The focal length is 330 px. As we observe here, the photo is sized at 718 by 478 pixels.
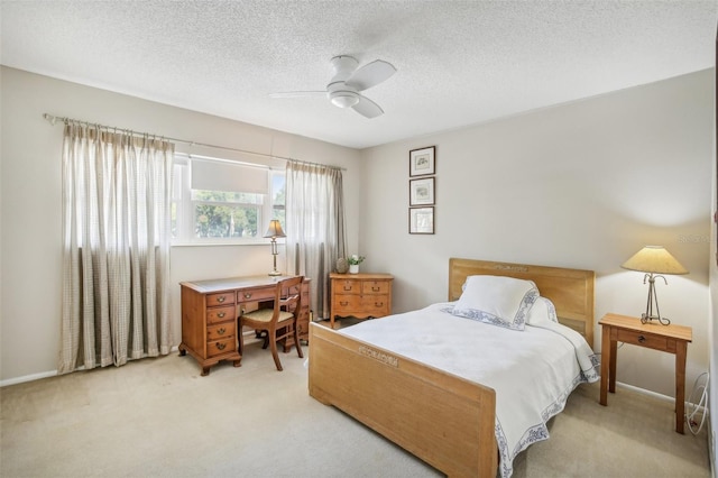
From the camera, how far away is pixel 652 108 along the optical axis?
2723 mm

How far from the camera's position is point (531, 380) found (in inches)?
80.7

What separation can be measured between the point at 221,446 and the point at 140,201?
2.41 meters

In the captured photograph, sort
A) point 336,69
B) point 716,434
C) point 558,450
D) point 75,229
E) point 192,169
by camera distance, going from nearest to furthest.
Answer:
1. point 716,434
2. point 558,450
3. point 336,69
4. point 75,229
5. point 192,169

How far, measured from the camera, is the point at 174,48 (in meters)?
2.32

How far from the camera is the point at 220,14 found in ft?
6.38

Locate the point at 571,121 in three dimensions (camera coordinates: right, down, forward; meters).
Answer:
(2.01, -1.11, 3.14)

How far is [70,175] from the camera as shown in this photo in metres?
2.91

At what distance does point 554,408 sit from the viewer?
2178 millimetres

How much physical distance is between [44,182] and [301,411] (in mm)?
2886

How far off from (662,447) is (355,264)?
3.40m

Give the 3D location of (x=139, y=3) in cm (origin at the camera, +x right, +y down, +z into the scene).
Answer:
(-123, -132, 187)

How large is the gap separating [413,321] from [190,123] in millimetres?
3085

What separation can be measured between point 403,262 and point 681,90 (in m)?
3.17

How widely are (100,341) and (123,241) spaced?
93cm

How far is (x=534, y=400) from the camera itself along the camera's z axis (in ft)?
6.54

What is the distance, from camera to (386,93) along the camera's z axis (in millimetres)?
3043

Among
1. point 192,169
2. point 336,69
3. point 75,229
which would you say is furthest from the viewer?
point 192,169

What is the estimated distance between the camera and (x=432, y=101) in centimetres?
321

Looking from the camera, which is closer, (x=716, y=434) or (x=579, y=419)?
(x=716, y=434)

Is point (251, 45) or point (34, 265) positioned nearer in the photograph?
point (251, 45)

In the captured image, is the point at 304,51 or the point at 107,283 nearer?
the point at 304,51

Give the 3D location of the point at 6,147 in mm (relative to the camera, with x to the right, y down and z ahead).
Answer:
(-2840, -736, 2674)
